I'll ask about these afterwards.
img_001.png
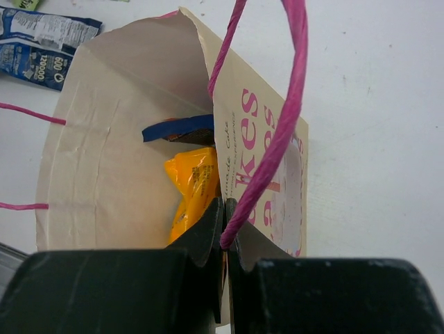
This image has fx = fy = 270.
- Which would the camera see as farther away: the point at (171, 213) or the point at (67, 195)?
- the point at (171, 213)
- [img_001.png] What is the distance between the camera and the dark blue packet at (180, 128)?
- 263 millimeters
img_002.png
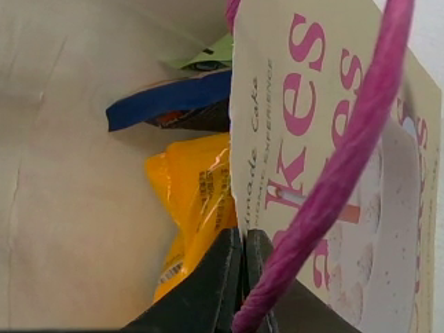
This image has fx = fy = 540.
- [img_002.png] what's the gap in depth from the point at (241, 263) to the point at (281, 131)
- 41 millimeters
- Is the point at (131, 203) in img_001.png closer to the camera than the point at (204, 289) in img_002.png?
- no
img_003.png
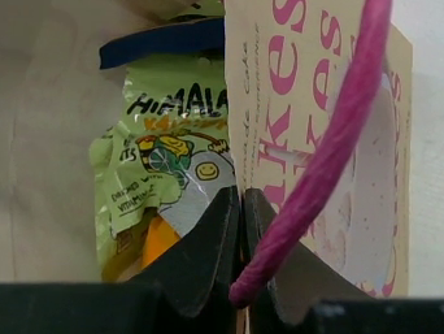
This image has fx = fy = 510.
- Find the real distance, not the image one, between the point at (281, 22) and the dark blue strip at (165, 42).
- 110 millimeters
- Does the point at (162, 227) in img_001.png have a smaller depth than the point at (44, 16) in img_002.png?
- no
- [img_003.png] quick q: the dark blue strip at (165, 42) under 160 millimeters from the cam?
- no
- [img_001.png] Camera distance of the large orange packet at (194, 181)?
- 270 millimeters
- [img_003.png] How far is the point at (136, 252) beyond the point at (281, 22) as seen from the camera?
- 111 millimeters
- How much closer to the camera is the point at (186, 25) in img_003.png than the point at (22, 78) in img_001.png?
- 230 millimeters
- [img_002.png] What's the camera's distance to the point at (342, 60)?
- 205 millimeters
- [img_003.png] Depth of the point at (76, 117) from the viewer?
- 283 millimeters
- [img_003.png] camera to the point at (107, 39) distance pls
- 289 millimeters
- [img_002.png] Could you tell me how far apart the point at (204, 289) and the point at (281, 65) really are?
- 83 millimeters
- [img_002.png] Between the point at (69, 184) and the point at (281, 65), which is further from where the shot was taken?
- the point at (69, 184)
